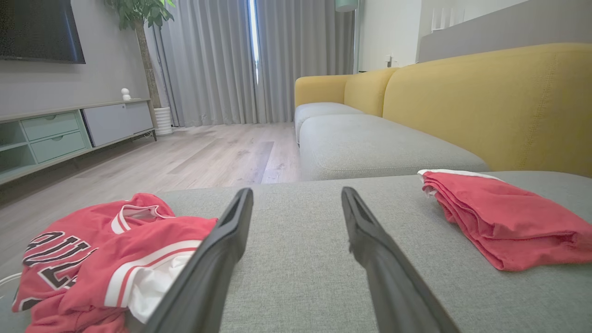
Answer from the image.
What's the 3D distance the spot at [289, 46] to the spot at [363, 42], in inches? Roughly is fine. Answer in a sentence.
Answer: The spot at [363, 42] lies at a distance from the spot at [289, 46] of about 42 inches.
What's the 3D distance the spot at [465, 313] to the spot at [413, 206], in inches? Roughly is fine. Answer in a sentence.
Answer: The spot at [413, 206] lies at a distance from the spot at [465, 313] of about 7 inches.
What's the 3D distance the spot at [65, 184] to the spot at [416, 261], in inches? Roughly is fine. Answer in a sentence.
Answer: The spot at [416, 261] lies at a distance from the spot at [65, 184] of about 85 inches.
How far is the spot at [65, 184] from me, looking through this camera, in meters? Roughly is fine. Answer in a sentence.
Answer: The spot at [65, 184] lies at roughly 1.52 meters from the camera.
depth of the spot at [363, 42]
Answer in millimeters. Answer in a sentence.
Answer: The distance between the lens and the spot at [363, 42] is 2888 millimeters.
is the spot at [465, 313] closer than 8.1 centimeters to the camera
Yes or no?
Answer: No
